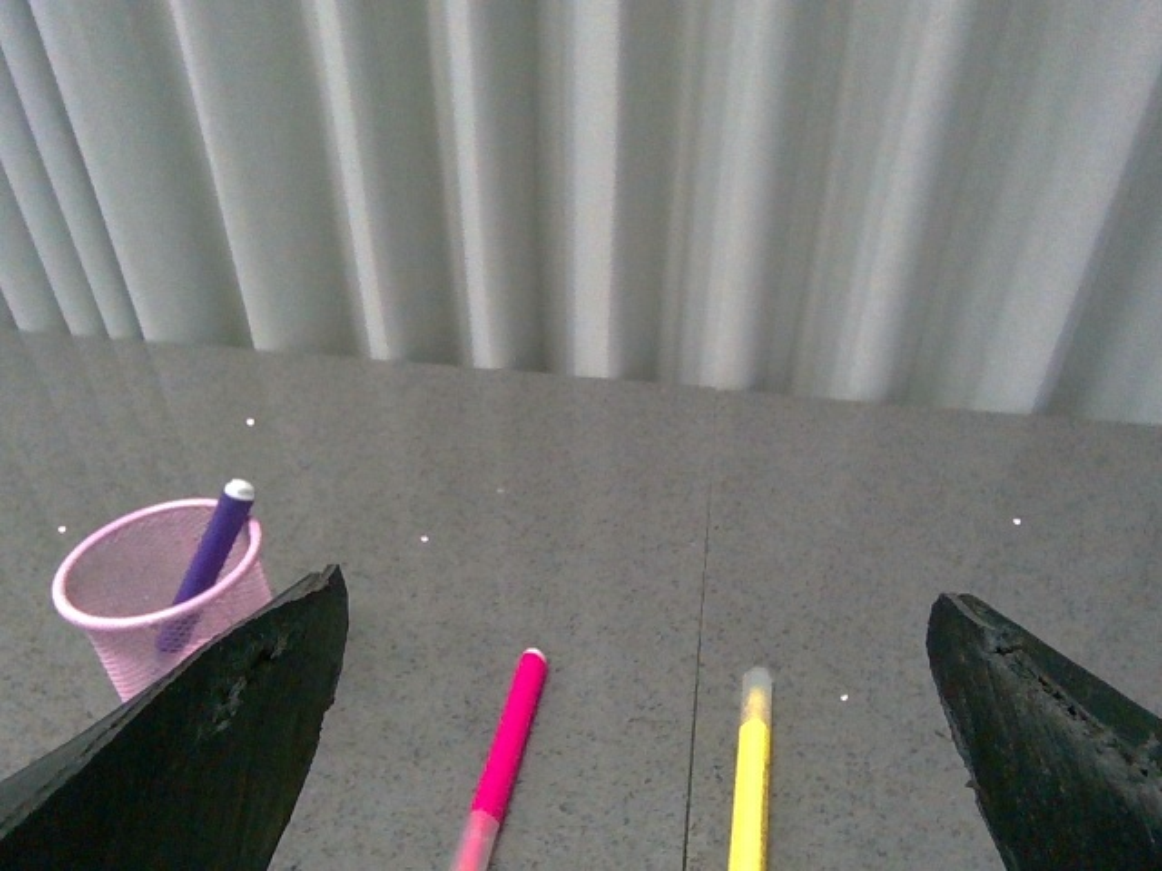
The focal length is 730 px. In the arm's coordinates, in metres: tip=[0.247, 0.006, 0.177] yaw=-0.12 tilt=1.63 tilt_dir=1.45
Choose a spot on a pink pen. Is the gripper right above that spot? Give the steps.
Pink pen: pixel (509, 733)
Going straight down, the gripper lands: below the picture
Gap right in the picture ≈ -0.050 m
Gap up in the picture ≈ 0.171 m
Picture right, in the arm's axes = (cos(yaw), sin(yaw)) = (cos(-0.12), sin(-0.12)) = (0.993, -0.120)
Picture up, in the arm's axes = (-sin(yaw), cos(yaw)) = (0.120, 0.993)
Move = gap right × picture right + gap up × picture up = -0.050 × (0.993, -0.120) + 0.171 × (0.120, 0.993) = (-0.029, 0.176) m
Target = tip + move = (0.247, 0.006) + (-0.029, 0.176) = (0.218, 0.182) m
Length of the move = √((-0.029)² + 0.176²) = 0.178 m
Lined up (within 0.02 m)? 0.178 ≥ 0.02, so no
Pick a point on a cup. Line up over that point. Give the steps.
Cup: pixel (157, 587)
Going straight down, the gripper lands: below the picture
Gap right in the picture ≈ -0.235 m
Gap up in the picture ≈ 0.223 m
Picture right, in the arm's axes = (cos(yaw), sin(yaw)) = (cos(-0.12), sin(-0.12)) = (0.993, -0.120)
Picture up, in the arm's axes = (-sin(yaw), cos(yaw)) = (0.120, 0.993)
Move = gap right × picture right + gap up × picture up = -0.235 × (0.993, -0.120) + 0.223 × (0.120, 0.993) = (-0.207, 0.250) m
Target = tip + move = (0.247, 0.006) + (-0.207, 0.250) = (0.040, 0.256) m
Length of the move = √((-0.207)² + 0.250²) = 0.325 m
Already lined up (within 0.02 m)? 0.325 ≥ 0.02, so no
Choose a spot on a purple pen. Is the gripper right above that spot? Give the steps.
Purple pen: pixel (215, 541)
Going straight down, the gripper lands: below the picture
Gap right in the picture ≈ -0.186 m
Gap up in the picture ≈ 0.206 m
Picture right, in the arm's axes = (cos(yaw), sin(yaw)) = (cos(-0.12), sin(-0.12)) = (0.993, -0.120)
Picture up, in the arm's axes = (-sin(yaw), cos(yaw)) = (0.120, 0.993)
Move = gap right × picture right + gap up × picture up = -0.186 × (0.993, -0.120) + 0.206 × (0.120, 0.993) = (-0.160, 0.227) m
Target = tip + move = (0.247, 0.006) + (-0.160, 0.227) = (0.087, 0.233) m
Length of the move = √((-0.160)² + 0.227²) = 0.278 m
Lined up (within 0.02 m)? 0.278 ≥ 0.02, so no
